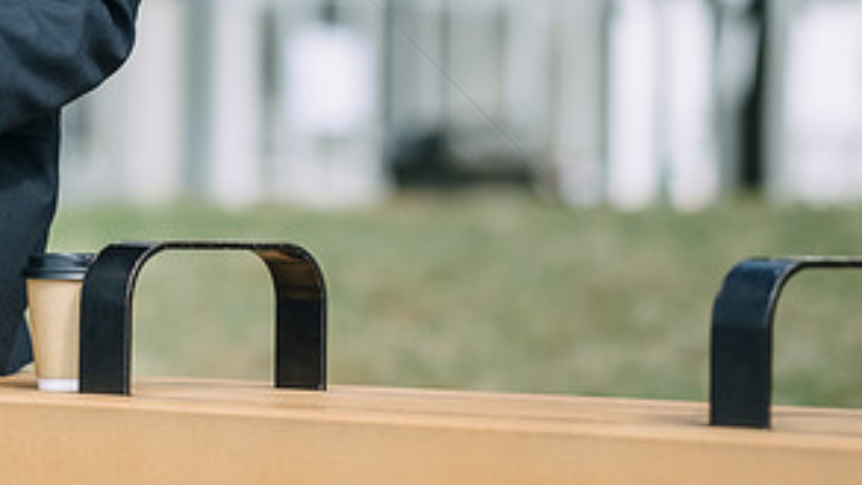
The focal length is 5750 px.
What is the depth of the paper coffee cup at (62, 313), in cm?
646.8
